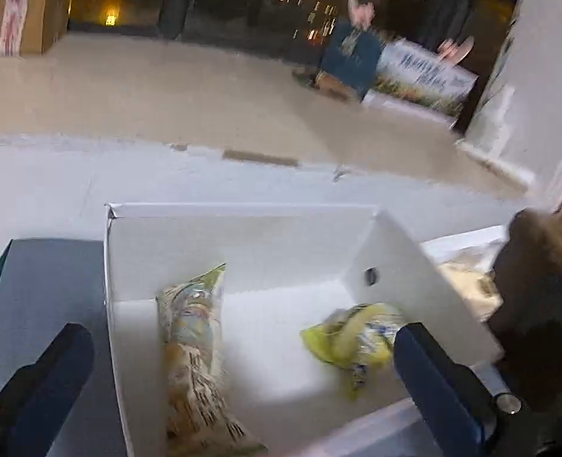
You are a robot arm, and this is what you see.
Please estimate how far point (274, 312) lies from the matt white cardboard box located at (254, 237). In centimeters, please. 9 centimetres
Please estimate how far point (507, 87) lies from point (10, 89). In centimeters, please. 95 centimetres
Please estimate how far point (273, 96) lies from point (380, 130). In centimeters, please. 19 centimetres
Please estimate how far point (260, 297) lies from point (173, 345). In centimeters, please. 15 centimetres
